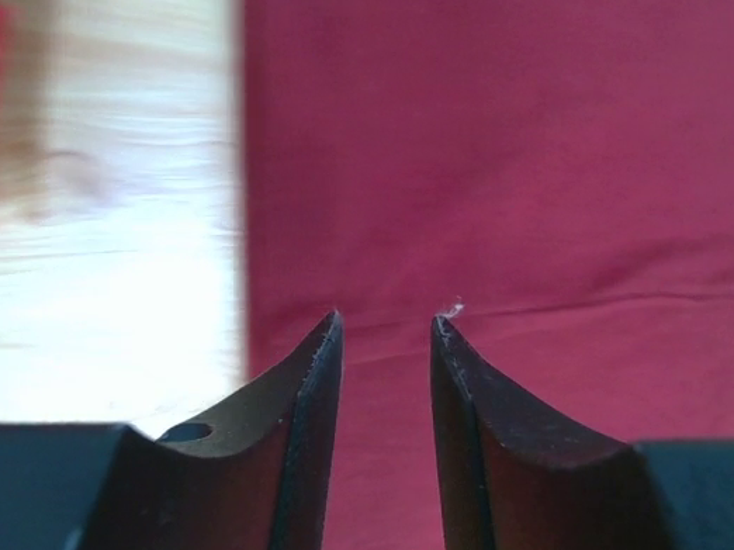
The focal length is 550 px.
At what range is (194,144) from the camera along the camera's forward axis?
0.604 ft

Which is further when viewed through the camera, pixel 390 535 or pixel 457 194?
pixel 390 535

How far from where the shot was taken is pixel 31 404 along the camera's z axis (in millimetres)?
203

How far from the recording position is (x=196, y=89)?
0.179 meters

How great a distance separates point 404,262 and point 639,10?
12.9 cm

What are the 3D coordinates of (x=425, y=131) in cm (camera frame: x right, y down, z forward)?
(2.1, -5.2, 19.6)

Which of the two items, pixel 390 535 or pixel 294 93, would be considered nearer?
pixel 294 93

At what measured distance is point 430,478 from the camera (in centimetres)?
24.7

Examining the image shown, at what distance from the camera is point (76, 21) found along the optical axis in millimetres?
167

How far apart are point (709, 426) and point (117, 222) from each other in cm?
28.5

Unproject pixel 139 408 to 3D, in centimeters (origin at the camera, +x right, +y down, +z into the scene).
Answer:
(-8.5, 5.0, 21.1)

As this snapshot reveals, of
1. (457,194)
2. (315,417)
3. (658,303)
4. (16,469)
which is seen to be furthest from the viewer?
(658,303)

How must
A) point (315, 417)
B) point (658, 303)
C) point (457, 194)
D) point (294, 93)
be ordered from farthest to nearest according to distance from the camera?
point (658, 303) > point (457, 194) > point (294, 93) > point (315, 417)

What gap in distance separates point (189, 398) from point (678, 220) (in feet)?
0.698

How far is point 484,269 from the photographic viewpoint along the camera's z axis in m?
0.218

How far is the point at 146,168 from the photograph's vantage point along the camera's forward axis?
0.184 m

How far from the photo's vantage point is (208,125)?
183 millimetres

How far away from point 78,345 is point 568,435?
180 millimetres

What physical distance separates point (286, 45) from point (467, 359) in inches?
4.85

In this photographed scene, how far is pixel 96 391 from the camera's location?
20.6 cm

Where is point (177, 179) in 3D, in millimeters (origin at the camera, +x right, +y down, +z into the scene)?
(-64, -32, 187)
